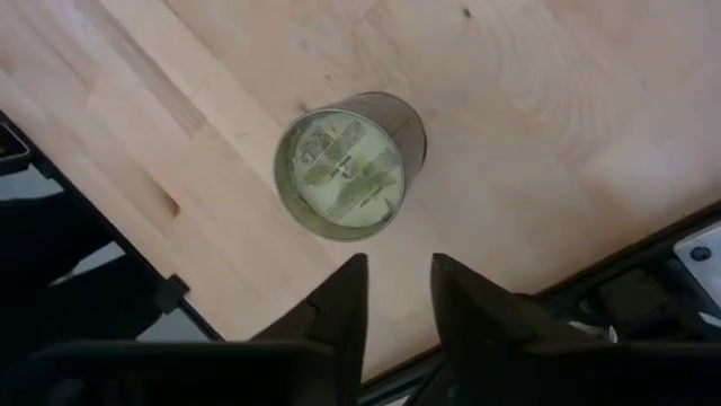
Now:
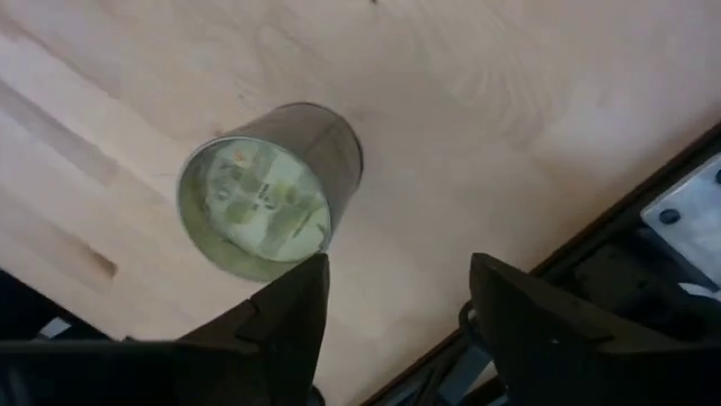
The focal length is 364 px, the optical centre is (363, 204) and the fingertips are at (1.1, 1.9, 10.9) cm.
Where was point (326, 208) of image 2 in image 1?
[397, 185]
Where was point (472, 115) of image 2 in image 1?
[533, 131]
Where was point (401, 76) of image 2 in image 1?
[477, 84]
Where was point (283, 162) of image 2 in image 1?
[369, 140]
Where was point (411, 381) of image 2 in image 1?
[423, 365]
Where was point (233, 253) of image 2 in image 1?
[305, 210]
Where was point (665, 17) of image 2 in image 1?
out of view
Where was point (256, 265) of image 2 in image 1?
[322, 225]
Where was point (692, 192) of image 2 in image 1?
out of view
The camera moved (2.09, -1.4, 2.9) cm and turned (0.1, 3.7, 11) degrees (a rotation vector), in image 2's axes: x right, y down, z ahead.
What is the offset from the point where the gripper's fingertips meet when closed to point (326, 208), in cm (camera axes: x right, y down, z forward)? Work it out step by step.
In image 1: (397, 185)
Lens distortion: small
Corrected for the turn = (397, 185) rotated by (-0.1, -3.7, -11) degrees = (369, 182)
Parallax in x = 369 − 326 = 43 px
Pixels from centre = 369 − 363 = 6 px
Depth = (focal length × move right − pixels from centre × move ahead) / parallax = (364 × 2.09 − 6 × 2.9) / 43 = (760.76 − 17.4) / 43 = 743.36 / 43 = 17.3 cm
Right of the camera = (x − centre x) × depth / focal length = (326 − 363) × 17.3 / 364 = -1.8 cm
Down from the camera = (y − centre y) × depth / focal length = (208 − 204) × 17.3 / 364 = 0.2 cm
From the fingertips = (right, down, depth) − fingertips = (-1.8, 0.2, 17.3) − (1.1, 1.9, 10.9) = (-2.9, -1.7, 6.4) cm
Between the fingers? no
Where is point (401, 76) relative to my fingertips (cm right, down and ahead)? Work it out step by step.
In image 1: (477, 84)
Lens distortion: small
Corrected for the turn = (477, 84) rotated by (-0.1, -3.7, -11) degrees = (427, 70)
Parallax in x = 427 − 401 = 26 px
Pixels from centre = 427 − 363 = 64 px
Depth = (focal length × move right − pixels from centre × move ahead) / parallax = (364 × 2.09 − 64 × 2.9) / 26 = (760.76 − 185.6) / 26 = 575.16 / 26 = 22.1 cm
Right of the camera = (x − centre x) × depth / focal length = (401 − 363) × 22.1 / 364 = 2.3 cm
Down from the camera = (y − centre y) × depth / focal length = (76 − 204) × 22.1 / 364 = -7.8 cm
From the fingertips = (right, down, depth) − fingertips = (2.3, -7.8, 22.1) − (1.1, 1.9, 10.9) = (1.2, -9.7, 11.2) cm
Between the fingers? no
